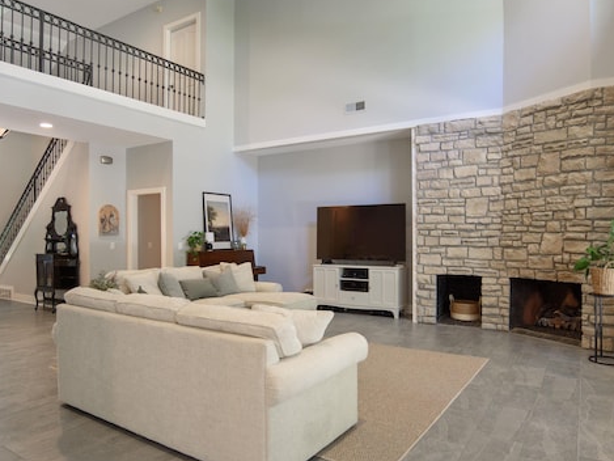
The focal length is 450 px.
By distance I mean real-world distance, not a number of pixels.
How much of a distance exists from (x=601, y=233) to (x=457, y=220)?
1.76 meters

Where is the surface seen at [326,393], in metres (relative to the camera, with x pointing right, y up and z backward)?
(0.12, -1.00, -2.73)

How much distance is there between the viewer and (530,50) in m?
5.73

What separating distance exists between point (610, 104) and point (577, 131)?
41cm

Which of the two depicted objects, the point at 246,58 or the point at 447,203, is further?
the point at 246,58

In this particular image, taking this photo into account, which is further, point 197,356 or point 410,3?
point 410,3

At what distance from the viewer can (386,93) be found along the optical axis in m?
6.99

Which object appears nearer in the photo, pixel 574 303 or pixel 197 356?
pixel 197 356

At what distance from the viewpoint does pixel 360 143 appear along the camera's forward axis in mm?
7873

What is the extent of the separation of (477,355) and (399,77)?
4.18 m

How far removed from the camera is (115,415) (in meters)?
3.05

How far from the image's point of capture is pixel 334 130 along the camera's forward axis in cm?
749

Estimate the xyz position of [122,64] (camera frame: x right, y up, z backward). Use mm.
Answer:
(-3776, 3383, -9250)

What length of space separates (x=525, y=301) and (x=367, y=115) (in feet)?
11.8

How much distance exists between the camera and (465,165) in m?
6.32

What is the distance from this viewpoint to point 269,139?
8.18m

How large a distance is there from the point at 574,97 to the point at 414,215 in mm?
2478

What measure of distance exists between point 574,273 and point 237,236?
5.53 metres

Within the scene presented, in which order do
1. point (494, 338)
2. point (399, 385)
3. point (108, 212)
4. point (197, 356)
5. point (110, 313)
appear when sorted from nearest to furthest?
point (197, 356) < point (110, 313) < point (399, 385) < point (494, 338) < point (108, 212)

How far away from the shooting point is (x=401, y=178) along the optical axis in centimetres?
749

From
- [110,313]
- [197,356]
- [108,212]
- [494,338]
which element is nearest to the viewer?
[197,356]

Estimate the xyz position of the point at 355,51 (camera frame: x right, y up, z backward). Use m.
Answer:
(0.78, 2.86, -7.29)

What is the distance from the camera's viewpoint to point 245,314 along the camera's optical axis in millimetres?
2553
